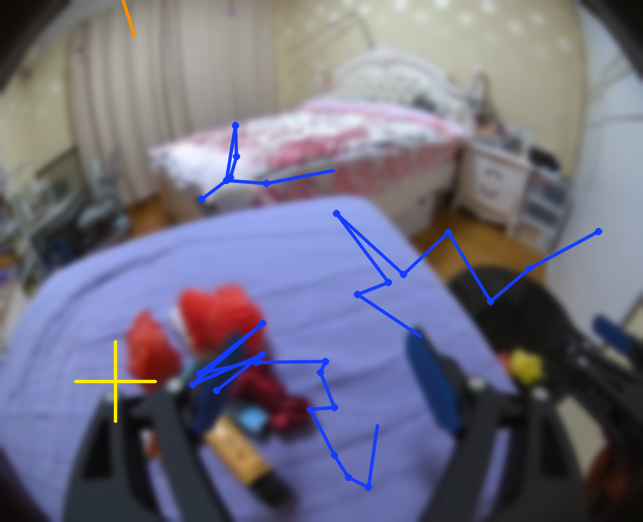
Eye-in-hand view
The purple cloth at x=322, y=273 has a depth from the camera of 25.7 cm.
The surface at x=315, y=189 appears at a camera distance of 70.5 cm.
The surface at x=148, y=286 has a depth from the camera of 25.4 cm.
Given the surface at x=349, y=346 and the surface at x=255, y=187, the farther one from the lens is the surface at x=255, y=187.
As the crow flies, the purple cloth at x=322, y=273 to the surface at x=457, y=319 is 14.3 cm.
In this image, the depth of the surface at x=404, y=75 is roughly 160.9 cm.
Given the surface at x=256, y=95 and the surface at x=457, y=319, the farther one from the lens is the surface at x=256, y=95.
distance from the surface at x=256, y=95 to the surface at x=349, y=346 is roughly 327.7 cm
